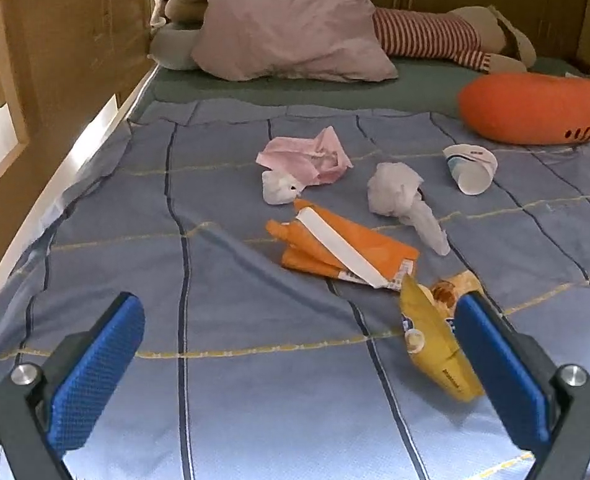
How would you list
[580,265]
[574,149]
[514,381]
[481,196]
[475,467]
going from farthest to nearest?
[574,149]
[481,196]
[580,265]
[475,467]
[514,381]

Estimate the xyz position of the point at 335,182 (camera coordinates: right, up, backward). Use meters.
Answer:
(0.055, 0.078, -0.513)

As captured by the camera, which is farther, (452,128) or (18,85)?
(452,128)

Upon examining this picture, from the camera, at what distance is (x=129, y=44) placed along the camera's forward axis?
0.712 metres

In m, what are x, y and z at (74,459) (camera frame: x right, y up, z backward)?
(-0.168, -0.176, -0.224)

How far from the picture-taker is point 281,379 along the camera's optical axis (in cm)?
30.3

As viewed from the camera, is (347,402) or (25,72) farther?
(25,72)

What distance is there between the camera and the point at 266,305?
1.174 feet

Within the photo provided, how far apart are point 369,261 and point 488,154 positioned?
31.1cm

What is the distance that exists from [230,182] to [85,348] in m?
0.433

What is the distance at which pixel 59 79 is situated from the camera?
1.413ft

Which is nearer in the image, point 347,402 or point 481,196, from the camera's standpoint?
point 347,402

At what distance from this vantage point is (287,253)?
388 mm

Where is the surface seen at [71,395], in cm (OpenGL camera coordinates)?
(-4.9, -3.6, -6.9)

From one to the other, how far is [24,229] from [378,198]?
17.00 inches

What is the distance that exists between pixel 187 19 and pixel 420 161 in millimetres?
720

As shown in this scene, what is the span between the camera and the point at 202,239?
41.5cm

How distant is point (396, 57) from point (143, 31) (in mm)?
730

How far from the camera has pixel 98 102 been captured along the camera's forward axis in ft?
1.915

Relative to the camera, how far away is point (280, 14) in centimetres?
78.8

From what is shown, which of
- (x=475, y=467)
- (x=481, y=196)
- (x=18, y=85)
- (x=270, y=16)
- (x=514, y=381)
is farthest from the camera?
(x=270, y=16)

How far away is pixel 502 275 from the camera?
1.295 ft

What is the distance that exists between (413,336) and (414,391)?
0.055 meters
